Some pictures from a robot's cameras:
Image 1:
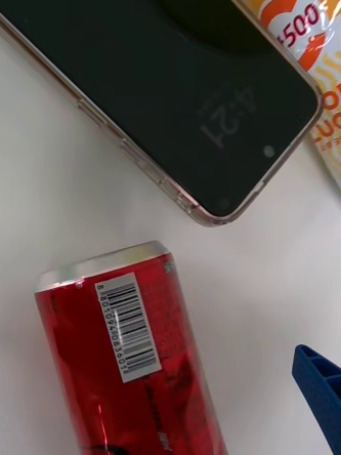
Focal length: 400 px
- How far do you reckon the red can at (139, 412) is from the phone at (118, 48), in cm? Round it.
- 13cm
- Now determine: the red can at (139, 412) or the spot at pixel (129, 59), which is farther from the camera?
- the spot at pixel (129, 59)
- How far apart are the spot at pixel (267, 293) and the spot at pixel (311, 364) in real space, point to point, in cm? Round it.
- 7cm
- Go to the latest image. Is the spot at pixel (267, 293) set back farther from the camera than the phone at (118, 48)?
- yes
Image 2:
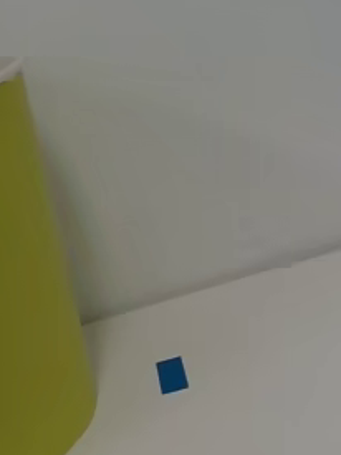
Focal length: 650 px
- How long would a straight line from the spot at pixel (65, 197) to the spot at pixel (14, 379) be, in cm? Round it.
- 18cm
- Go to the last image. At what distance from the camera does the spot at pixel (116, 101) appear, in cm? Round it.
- 48cm
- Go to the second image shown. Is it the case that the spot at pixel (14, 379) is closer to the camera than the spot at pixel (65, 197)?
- yes
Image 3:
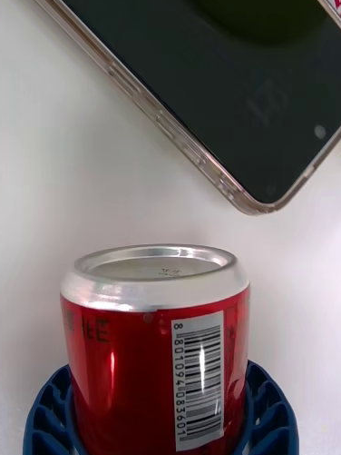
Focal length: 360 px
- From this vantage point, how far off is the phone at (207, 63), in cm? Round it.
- 12cm
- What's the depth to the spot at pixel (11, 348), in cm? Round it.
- 13cm
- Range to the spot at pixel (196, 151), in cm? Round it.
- 12cm
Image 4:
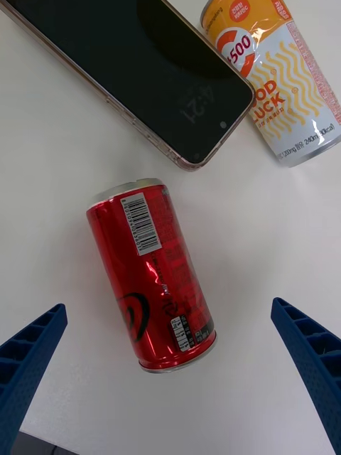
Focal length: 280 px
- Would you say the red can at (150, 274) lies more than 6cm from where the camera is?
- yes
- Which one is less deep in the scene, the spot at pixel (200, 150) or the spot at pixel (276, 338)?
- the spot at pixel (200, 150)
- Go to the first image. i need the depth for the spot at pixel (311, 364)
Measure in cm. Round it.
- 13cm
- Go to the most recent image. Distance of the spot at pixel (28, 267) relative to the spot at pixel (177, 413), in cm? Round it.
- 15cm
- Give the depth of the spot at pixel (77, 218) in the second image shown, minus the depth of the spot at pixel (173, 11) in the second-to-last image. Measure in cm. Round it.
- 39cm
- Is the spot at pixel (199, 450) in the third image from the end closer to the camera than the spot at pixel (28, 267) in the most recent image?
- no
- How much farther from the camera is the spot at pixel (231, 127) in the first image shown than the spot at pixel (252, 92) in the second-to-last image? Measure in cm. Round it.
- 4cm
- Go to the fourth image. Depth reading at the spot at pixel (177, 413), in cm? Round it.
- 20cm
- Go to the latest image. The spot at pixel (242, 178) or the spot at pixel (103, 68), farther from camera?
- the spot at pixel (242, 178)
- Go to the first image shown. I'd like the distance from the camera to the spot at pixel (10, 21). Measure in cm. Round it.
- 14cm
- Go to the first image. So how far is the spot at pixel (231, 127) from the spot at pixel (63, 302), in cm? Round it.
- 9cm
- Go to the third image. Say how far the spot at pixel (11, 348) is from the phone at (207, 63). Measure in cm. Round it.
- 12cm
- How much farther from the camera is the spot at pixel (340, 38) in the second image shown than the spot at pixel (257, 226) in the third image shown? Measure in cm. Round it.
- 33cm
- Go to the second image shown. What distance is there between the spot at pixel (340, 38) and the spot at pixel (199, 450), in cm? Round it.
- 31cm
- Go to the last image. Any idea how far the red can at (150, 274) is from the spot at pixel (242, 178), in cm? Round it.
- 12cm
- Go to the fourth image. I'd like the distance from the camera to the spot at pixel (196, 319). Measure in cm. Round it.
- 15cm
